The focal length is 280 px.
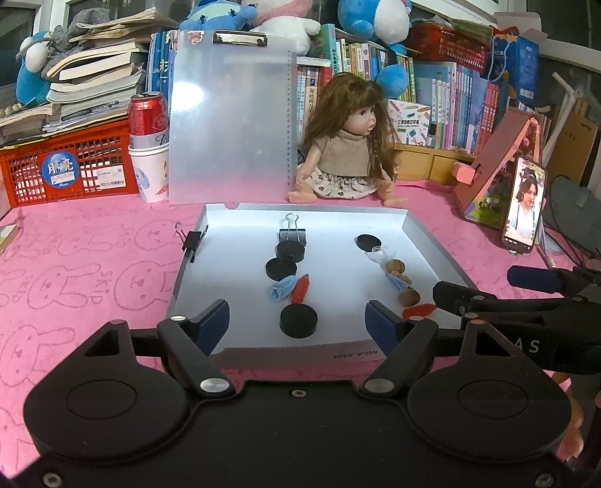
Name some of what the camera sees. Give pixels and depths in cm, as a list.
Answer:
- binder clip (292, 234): 35.1 cm
- white tray (421, 240): 36.7 cm
- red cap (301, 288): 27.3 cm

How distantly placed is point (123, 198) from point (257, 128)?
27.8 centimetres

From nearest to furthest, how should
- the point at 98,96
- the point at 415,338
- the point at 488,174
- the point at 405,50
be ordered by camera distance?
the point at 415,338
the point at 98,96
the point at 488,174
the point at 405,50

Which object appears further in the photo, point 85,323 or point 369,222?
point 369,222

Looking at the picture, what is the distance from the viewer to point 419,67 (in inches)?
22.44

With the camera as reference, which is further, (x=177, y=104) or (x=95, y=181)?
(x=95, y=181)

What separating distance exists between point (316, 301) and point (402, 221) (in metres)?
0.217

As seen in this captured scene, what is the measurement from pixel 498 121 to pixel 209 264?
2.657 feet

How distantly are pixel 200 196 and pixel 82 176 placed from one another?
0.885ft

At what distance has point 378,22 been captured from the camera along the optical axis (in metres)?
0.453

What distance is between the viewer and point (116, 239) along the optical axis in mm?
329

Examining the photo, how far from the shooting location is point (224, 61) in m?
0.409

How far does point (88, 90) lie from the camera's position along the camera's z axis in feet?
1.098

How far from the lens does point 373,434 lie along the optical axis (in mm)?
44

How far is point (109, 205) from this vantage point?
41.2 centimetres

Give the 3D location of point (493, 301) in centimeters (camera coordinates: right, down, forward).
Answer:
(10.7, 3.6, 12.4)

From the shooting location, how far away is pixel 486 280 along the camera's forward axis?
0.325 m

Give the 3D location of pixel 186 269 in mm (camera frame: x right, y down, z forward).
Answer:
(-113, 34, 266)
